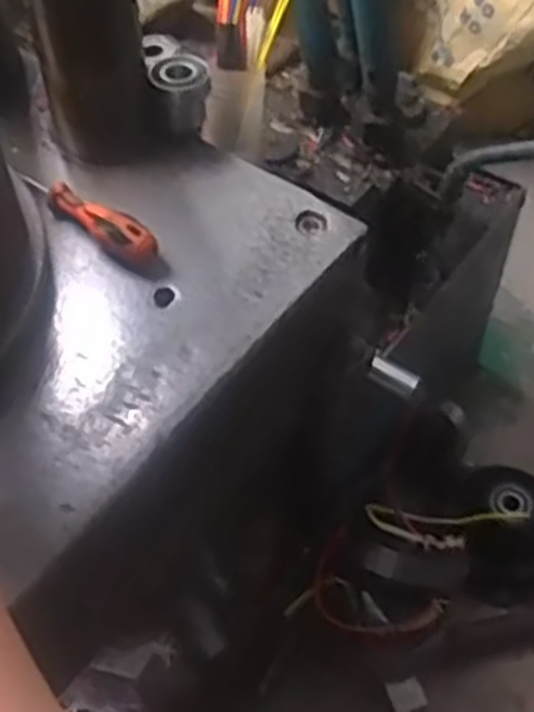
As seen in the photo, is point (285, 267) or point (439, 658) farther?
point (439, 658)

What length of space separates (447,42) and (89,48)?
2.341 feet

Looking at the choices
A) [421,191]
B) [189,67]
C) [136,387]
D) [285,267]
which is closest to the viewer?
[136,387]

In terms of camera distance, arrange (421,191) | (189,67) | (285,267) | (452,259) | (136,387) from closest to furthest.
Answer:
(136,387), (285,267), (189,67), (421,191), (452,259)

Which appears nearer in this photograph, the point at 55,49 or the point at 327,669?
the point at 55,49

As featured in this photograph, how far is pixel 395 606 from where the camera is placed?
0.845 metres

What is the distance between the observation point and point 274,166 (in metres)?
0.712

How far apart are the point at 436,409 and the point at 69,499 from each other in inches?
19.69

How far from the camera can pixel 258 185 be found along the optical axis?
0.578m

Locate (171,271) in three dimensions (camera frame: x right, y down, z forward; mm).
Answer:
(-56, -50, 540)

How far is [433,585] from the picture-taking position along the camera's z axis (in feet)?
2.592

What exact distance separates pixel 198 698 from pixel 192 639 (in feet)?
0.166

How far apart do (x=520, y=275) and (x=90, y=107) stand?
2.337 feet

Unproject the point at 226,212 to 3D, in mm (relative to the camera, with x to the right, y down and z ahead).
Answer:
(-25, -89, 571)

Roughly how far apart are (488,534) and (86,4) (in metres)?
0.620

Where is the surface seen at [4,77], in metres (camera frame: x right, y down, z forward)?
(-0.174, -0.184, 0.614)

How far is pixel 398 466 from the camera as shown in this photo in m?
0.874

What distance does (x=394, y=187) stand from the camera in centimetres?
72.6

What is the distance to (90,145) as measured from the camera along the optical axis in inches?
23.23

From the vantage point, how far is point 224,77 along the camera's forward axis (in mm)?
652

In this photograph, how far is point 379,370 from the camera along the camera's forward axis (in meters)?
0.700

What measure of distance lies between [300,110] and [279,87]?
6.5 cm

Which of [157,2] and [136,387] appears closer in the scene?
[136,387]
